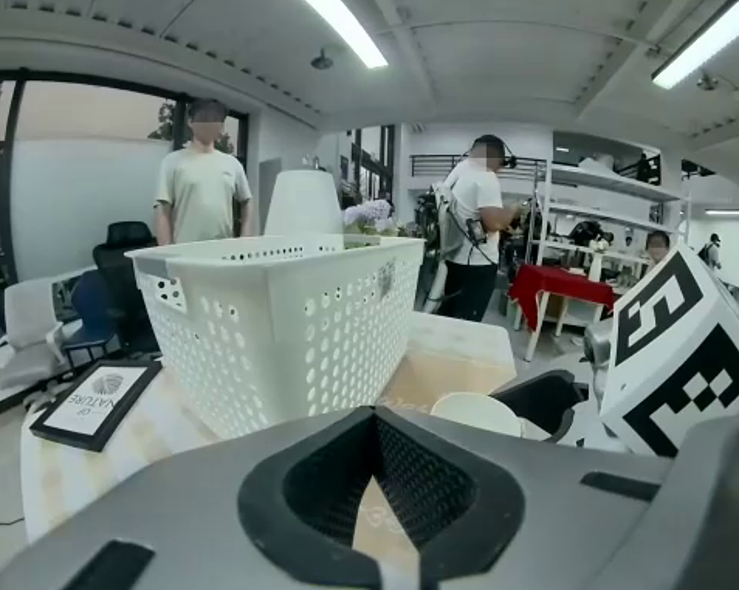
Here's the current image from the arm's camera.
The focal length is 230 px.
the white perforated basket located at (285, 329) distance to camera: 0.12 metres.
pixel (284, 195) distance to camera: 0.51 metres.
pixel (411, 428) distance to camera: 0.08 metres.
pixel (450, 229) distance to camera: 1.26 metres.
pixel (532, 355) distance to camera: 1.88 metres.
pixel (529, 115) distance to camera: 2.27 metres.
